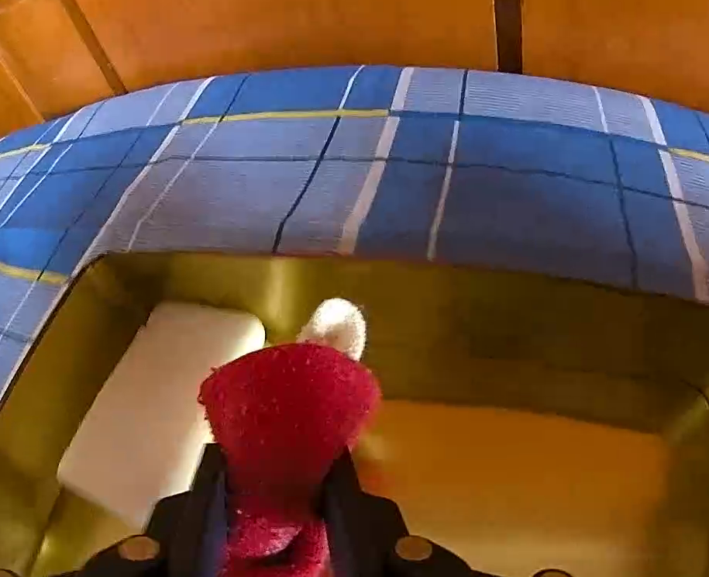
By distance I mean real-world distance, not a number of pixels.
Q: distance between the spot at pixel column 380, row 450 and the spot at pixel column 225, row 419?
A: about 78 millimetres
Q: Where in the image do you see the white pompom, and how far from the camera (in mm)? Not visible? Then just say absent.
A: column 341, row 326, 156 millimetres
